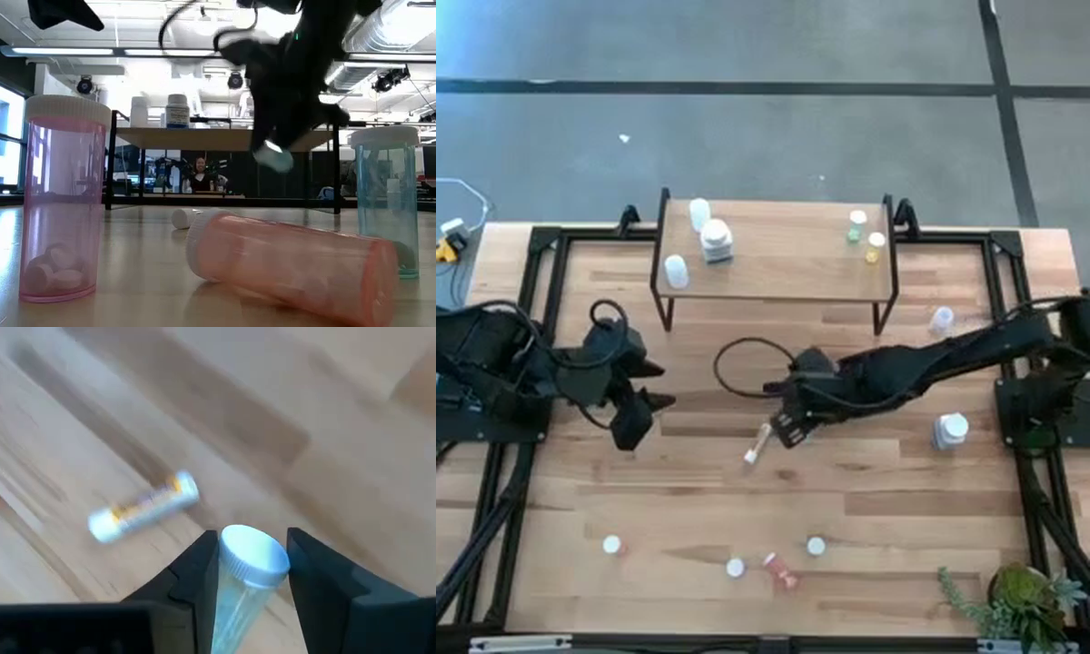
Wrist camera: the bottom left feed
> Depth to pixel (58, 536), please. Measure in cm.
21.5 centimeters
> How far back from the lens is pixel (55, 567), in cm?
21.5 centimeters
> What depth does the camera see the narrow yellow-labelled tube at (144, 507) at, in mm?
192 millimeters
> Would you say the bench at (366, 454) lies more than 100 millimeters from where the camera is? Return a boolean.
true
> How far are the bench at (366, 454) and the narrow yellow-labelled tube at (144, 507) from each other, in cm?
13.9 centimeters
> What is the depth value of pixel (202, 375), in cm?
19.3 centimeters
